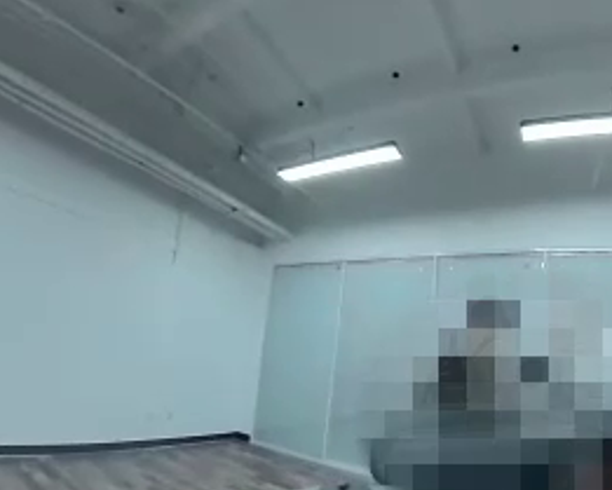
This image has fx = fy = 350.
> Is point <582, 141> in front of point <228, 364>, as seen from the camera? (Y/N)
Y
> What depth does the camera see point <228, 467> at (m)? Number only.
2.98
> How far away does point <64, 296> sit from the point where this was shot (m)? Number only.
2.86
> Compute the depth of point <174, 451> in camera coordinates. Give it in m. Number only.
3.22
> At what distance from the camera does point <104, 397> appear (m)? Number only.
2.94
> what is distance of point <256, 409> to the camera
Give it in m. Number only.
4.22
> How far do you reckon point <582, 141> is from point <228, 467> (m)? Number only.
4.96
